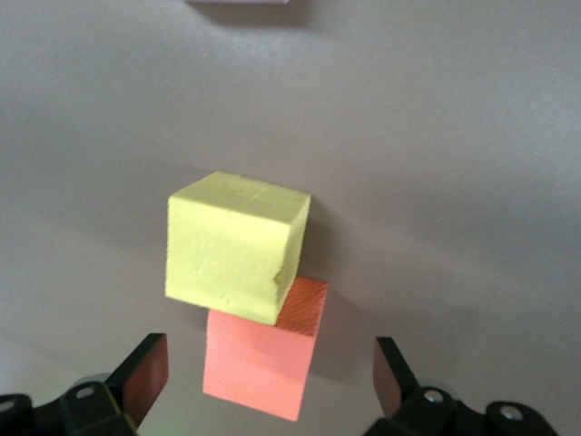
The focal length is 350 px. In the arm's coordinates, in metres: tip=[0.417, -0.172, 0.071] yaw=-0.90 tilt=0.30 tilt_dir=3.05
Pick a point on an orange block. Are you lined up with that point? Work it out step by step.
Orange block: pixel (263, 351)
Spot straight below the gripper: (287, 316)
Offset right in the image ≈ -0.011 m
Offset up in the image ≈ -0.018 m
Image right, in the arm's axes = (cos(yaw), sin(yaw)) = (cos(-0.90), sin(-0.90)) = (0.622, -0.783)
Image up, in the arm's axes = (-sin(yaw), cos(yaw)) = (0.783, 0.622)
Move = offset right × image right + offset up × image up = -0.011 × (0.622, -0.783) + (-0.018) × (0.783, 0.622) = (-0.021, -0.003) m
Goal = tip + move = (0.417, -0.172) + (-0.021, -0.003) = (0.396, -0.175) m
Distance to move = √((-0.021)² + (-0.003)²) = 0.021 m
Lined up (within 0.02 m)? 0.021 ≥ 0.02, so no
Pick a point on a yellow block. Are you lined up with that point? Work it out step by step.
Yellow block: pixel (234, 247)
Spot straight below the gripper: (287, 316)
Offset right in the image ≈ -0.022 m
Offset up in the image ≈ 0.044 m
Image right, in the arm's axes = (cos(yaw), sin(yaw)) = (cos(-0.90), sin(-0.90)) = (0.622, -0.783)
Image up, in the arm's axes = (-sin(yaw), cos(yaw)) = (0.783, 0.622)
Move = offset right × image right + offset up × image up = -0.022 × (0.622, -0.783) + 0.044 × (0.783, 0.622) = (0.021, 0.045) m
Goal = tip + move = (0.417, -0.172) + (0.021, 0.045) = (0.438, -0.127) m
Distance to move = √(0.021² + 0.045²) = 0.050 m
Lined up (within 0.02 m)? 0.050 ≥ 0.02, so no
